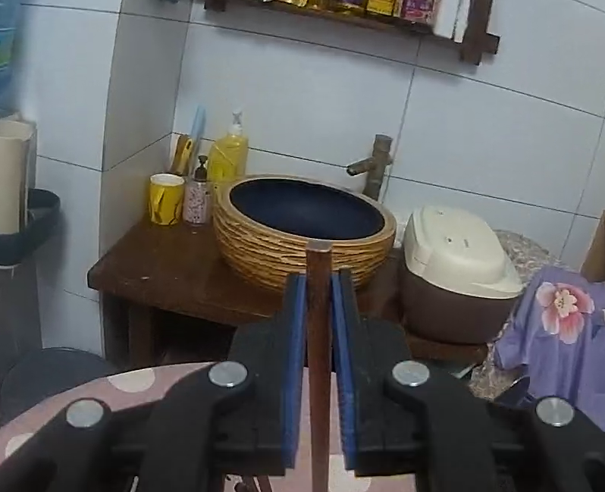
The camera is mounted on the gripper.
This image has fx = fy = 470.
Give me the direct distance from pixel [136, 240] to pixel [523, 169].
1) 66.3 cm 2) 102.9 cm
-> 2
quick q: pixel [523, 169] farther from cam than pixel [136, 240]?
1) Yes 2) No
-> 1
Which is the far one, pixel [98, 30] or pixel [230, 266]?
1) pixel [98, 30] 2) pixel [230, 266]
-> 2
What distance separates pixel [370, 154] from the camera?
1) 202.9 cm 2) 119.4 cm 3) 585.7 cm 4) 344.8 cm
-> 2
